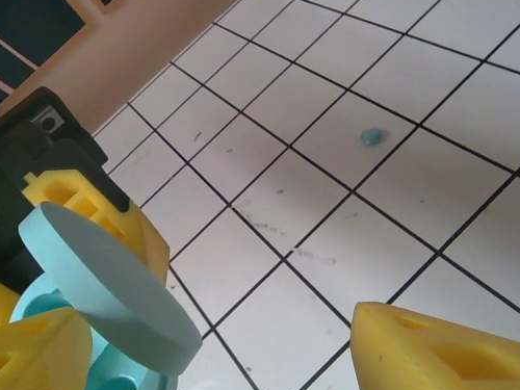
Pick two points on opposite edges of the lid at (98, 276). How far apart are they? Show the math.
True size ≈ 5.2 cm
Opposite edges: (33, 211), (186, 365)
Size in the image = √((186 − 33)² + (365 − 211)²) = 217 px
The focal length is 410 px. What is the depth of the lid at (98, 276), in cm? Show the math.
Distance = focal length × true size ÷ size in the image = 410 × 5.2 ÷ 217 = 9.8 cm
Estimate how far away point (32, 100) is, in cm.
17.2
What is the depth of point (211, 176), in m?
0.523
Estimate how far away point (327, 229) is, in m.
0.416
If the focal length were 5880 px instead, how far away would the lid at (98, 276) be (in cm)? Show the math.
Distance = focal length × true size ÷ size in the image = 5880 × 5.2 ÷ 217 = 140.9 cm
